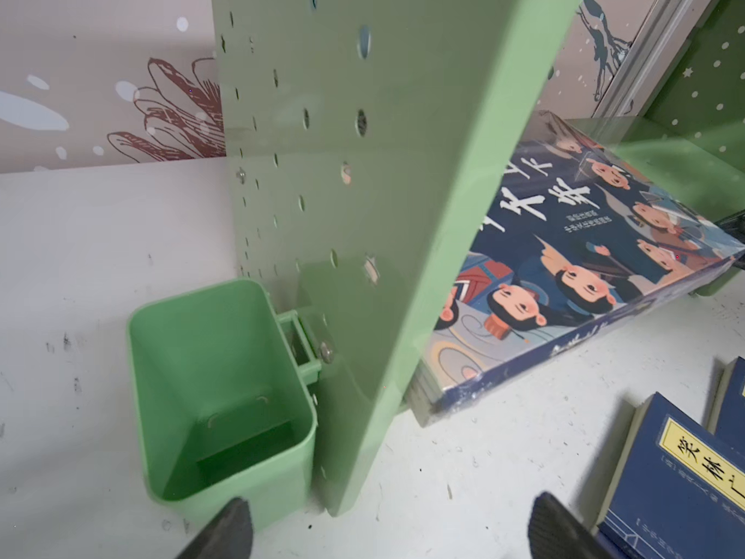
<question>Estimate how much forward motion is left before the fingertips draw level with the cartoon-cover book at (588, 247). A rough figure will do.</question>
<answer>The cartoon-cover book at (588, 247) is 12 centimetres ahead.</answer>
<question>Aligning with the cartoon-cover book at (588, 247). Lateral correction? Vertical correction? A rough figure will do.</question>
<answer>Shift it 10 centimetres to the right and 3 centimetres up.</answer>
